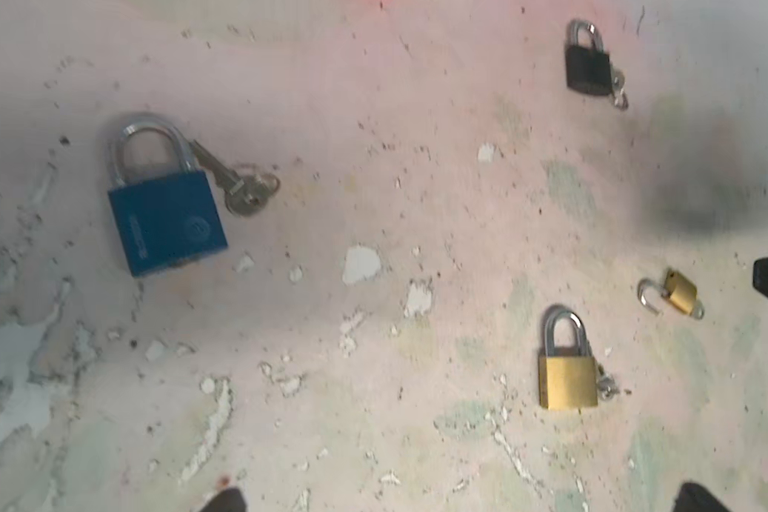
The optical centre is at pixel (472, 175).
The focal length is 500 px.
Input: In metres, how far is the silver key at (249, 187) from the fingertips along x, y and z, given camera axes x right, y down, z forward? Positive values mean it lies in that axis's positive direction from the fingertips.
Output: -0.098, -0.066, 0.145
